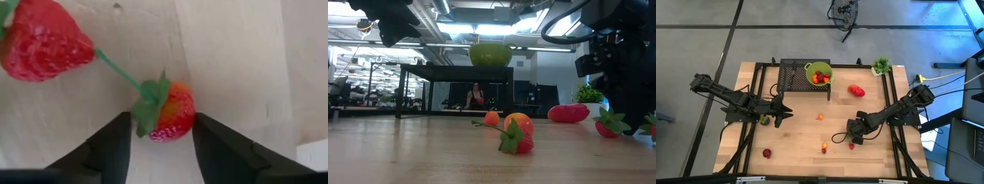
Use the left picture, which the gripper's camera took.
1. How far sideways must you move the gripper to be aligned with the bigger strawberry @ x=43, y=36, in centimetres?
Maybe 4 cm left.
